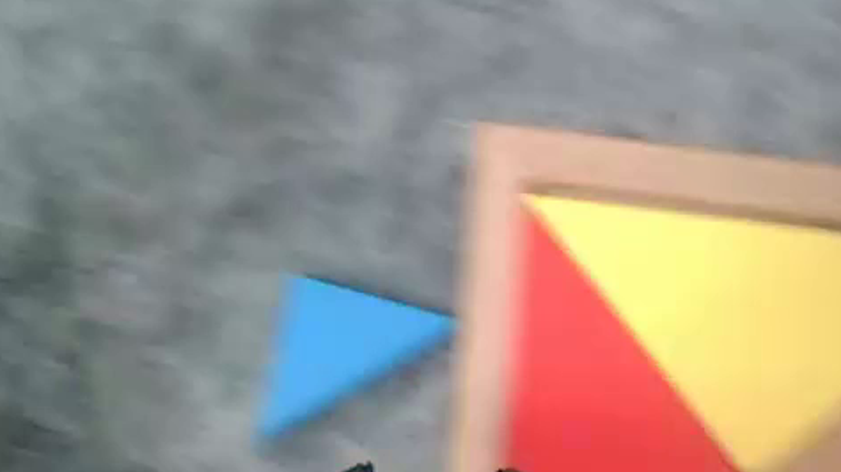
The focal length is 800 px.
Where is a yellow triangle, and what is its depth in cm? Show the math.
Pixel: (778, 323)
Opposite edges: (733, 457), (761, 223)
Size in the image = √((761 − 733)² + (457 − 223)²) = 236 px
Real size ≈ 4.9 cm
Depth = focal length × real size / size in the image = 800 × 4.9 / 236 = 16.6 cm
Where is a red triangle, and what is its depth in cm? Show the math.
Pixel: (600, 426)
Opposite edges: (506, 451), (640, 347)
Size in the image = √((640 − 506)² + (451 − 347)²) = 170 px
Real size ≈ 3.6 cm
Depth = focal length × real size / size in the image = 800 × 3.6 / 170 = 16.9 cm
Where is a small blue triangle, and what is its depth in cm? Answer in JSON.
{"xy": [339, 338], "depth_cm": 17.7}
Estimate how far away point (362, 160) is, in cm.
17.5
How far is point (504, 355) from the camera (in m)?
0.17
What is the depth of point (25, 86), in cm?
18.0
